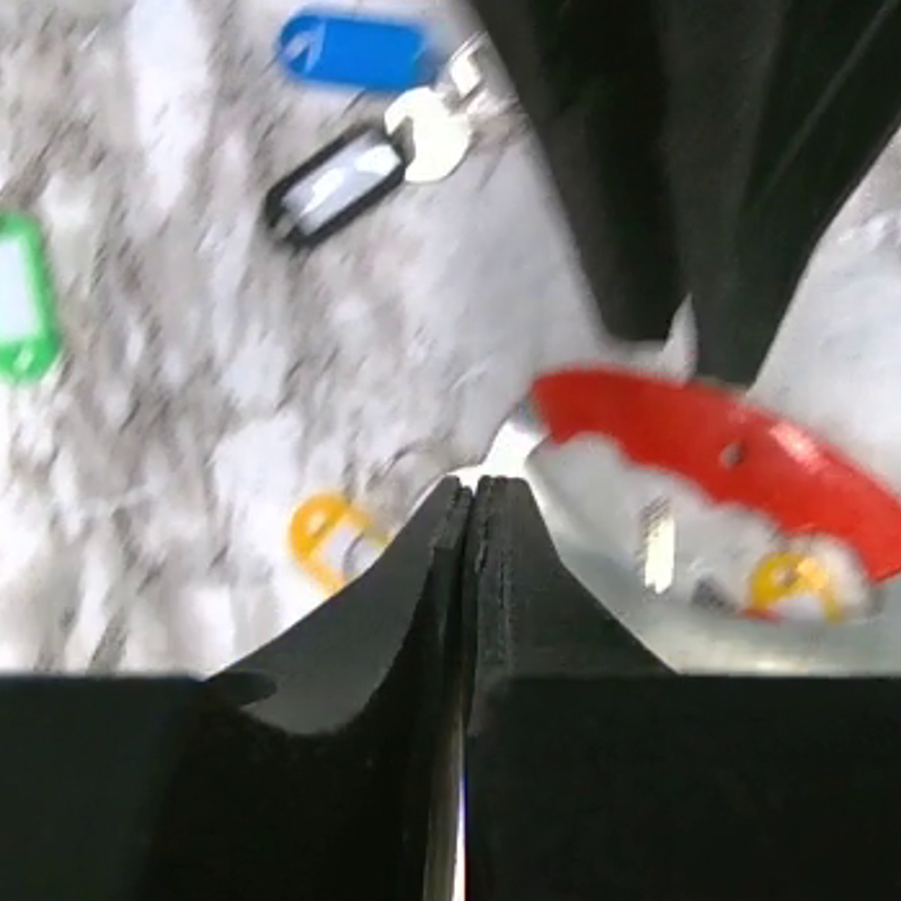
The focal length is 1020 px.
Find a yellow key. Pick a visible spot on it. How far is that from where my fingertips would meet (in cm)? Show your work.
Where the fingertips would meet: at (479, 501), depth ≈ 14.9 cm
Yellow key: at (786, 574), depth ≈ 28.1 cm
Forward = object depth - fingertip depth = 28.1 - 14.9 = 13.2 cm
Right of the fingertips ≈ 7.9 cm
Down from the fingertips ≈ 3.7 cm
Total distance = sqrt(forward^2 + right^2 + down^2) = sqrt(13.2^2 + 7.9^2 + 3.7^2) = 15.8 cm
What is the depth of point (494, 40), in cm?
13.9
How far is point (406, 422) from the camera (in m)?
0.29
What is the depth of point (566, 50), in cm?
13.7
